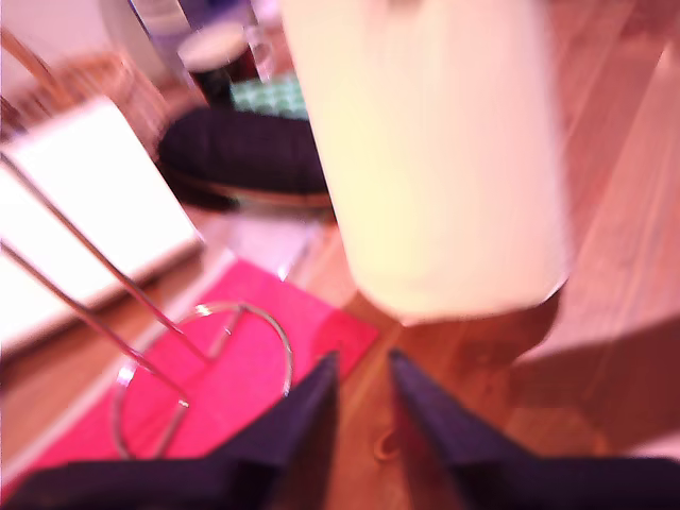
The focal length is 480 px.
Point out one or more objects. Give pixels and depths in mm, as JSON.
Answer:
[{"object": "pink mat", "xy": [256, 371], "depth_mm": 344}]

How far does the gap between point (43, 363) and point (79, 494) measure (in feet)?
1.390

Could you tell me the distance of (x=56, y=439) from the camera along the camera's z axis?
35.2 cm

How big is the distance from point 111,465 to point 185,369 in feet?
1.055

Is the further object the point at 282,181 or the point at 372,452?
the point at 282,181

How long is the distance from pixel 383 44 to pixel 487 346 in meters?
0.202

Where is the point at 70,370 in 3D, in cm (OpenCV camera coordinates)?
(-22.6, 8.9, 39.5)

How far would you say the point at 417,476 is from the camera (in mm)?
99

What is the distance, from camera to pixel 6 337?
1.183 feet

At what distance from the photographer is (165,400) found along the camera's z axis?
1.143 feet

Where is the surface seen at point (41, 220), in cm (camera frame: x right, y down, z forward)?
(-24.9, -3.3, 39.4)

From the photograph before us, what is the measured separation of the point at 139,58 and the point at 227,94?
240 mm

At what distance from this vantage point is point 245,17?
0.659m

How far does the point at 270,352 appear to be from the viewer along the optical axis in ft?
1.152

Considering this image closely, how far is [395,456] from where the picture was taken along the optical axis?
0.283 meters

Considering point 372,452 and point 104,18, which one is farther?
point 104,18

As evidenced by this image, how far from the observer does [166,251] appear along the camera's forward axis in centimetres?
39.0

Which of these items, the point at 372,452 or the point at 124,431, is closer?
the point at 372,452
